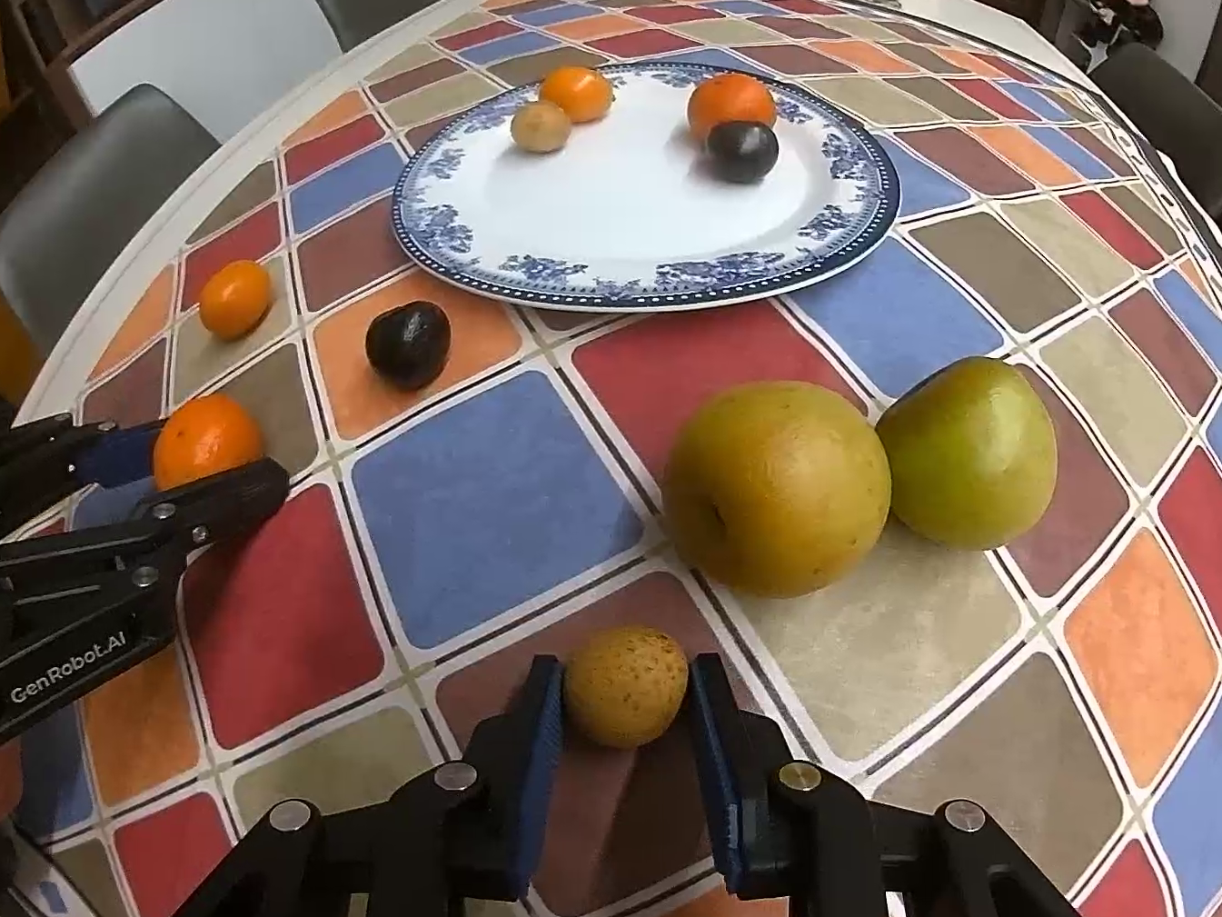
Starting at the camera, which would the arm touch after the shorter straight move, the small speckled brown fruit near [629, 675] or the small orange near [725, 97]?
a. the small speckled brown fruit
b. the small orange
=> a.
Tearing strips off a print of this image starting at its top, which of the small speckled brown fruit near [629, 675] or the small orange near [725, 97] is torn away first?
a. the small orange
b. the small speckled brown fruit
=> a.
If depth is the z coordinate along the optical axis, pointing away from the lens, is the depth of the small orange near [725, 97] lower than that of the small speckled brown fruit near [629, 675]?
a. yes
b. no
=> b.
